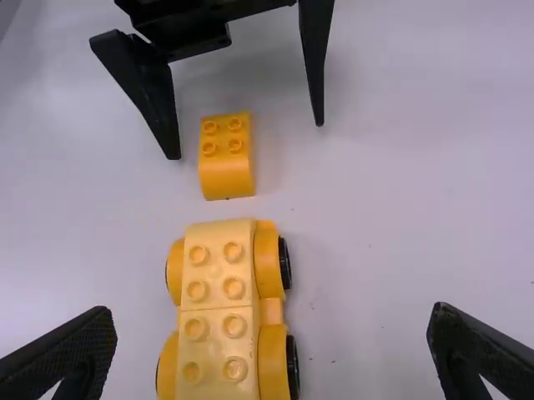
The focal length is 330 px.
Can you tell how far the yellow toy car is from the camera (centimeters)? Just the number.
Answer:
14
